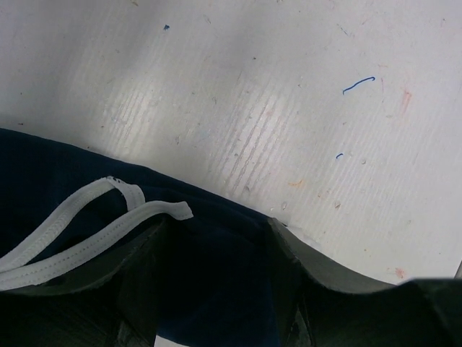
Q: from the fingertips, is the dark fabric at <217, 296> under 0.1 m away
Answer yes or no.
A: Yes
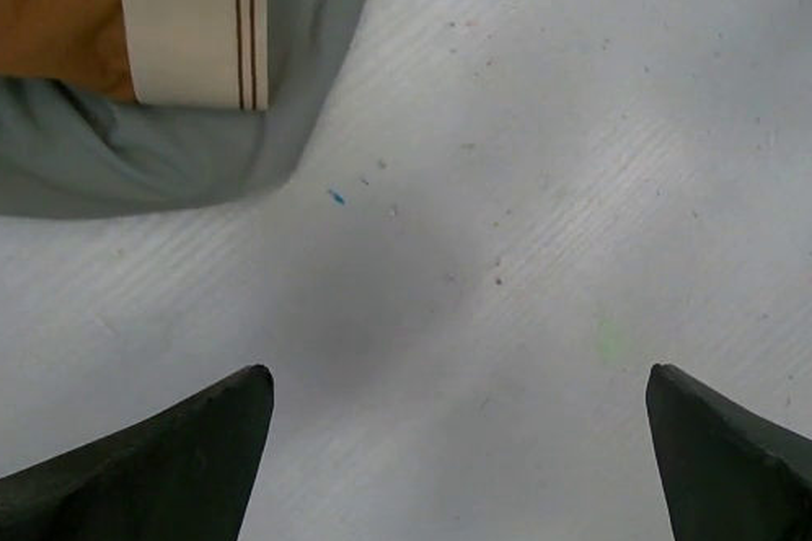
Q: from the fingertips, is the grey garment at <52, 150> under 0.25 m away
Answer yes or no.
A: Yes
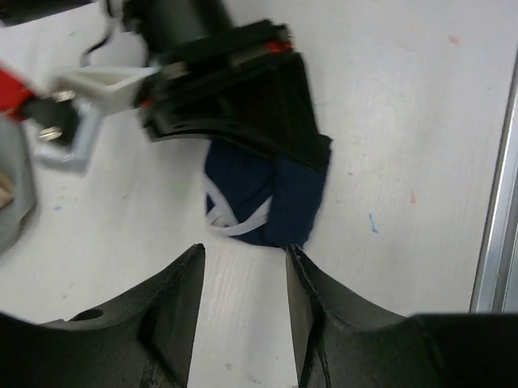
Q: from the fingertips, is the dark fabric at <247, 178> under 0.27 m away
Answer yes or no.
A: Yes
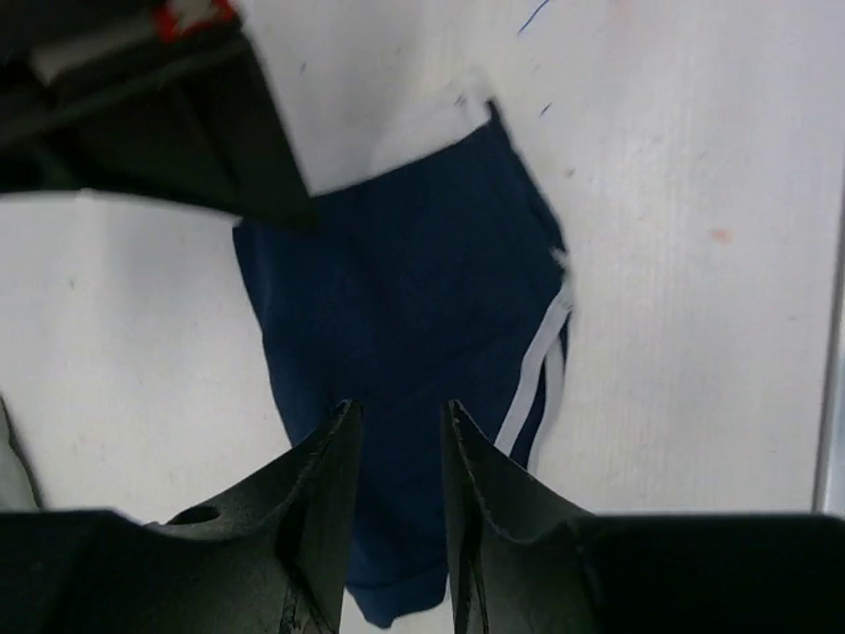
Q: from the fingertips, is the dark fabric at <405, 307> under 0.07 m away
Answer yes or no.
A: No
